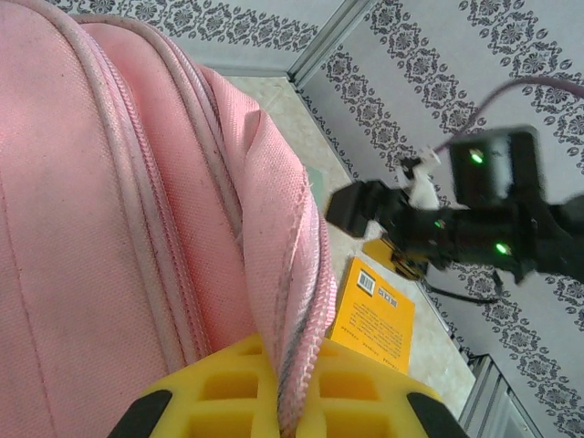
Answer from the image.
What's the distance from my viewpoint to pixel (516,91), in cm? about 58.4 cm
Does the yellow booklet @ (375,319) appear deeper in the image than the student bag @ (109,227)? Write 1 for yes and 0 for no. 1
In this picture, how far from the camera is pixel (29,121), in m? about 0.113 m
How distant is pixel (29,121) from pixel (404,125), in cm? about 70.2 cm
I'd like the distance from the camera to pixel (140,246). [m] about 0.102 m
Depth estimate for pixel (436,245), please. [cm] about 35.3 cm
